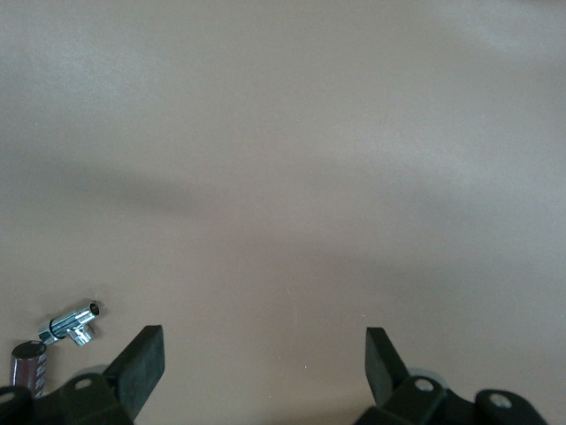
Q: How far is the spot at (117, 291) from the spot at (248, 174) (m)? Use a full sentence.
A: The distance of the spot at (117, 291) from the spot at (248, 174) is about 0.192 m.
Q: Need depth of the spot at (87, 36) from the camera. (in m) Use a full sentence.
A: The range from the camera to the spot at (87, 36) is 0.306 m.
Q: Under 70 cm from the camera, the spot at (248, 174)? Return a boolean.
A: true
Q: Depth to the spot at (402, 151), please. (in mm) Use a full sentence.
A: From where the picture was taken, the spot at (402, 151) is about 363 mm away.
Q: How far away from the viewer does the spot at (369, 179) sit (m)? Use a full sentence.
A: The spot at (369, 179) is at a depth of 0.367 m.
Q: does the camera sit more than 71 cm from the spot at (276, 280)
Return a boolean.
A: false
